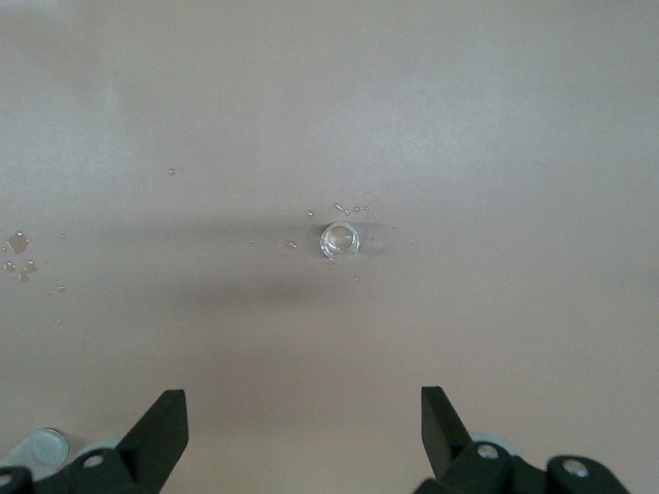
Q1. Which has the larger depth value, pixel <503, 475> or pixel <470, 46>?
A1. Probably pixel <470, 46>.

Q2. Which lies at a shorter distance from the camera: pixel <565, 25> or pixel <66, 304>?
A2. Looks like pixel <565, 25>.

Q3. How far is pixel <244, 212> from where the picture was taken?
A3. I'd estimate 23.4 inches.

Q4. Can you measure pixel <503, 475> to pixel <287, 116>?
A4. About 21.2 inches apart.

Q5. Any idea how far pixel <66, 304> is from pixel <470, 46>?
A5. Close to 28.3 inches.

